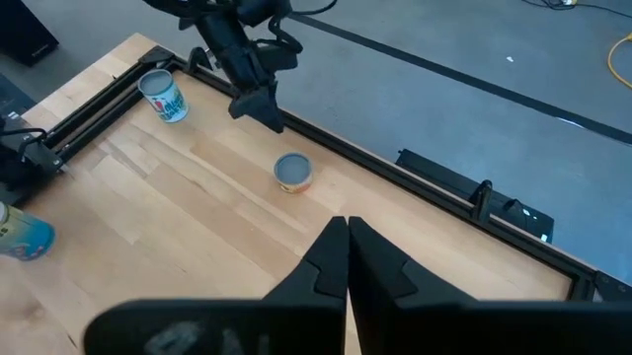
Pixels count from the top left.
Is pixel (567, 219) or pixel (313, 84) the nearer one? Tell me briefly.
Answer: Pixel (567, 219).
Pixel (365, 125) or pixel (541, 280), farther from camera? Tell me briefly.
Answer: Probably pixel (365, 125).
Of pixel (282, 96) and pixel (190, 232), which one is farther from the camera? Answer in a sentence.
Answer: Pixel (282, 96) is further away.
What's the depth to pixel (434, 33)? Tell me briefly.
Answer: 1.99 meters, roughly.
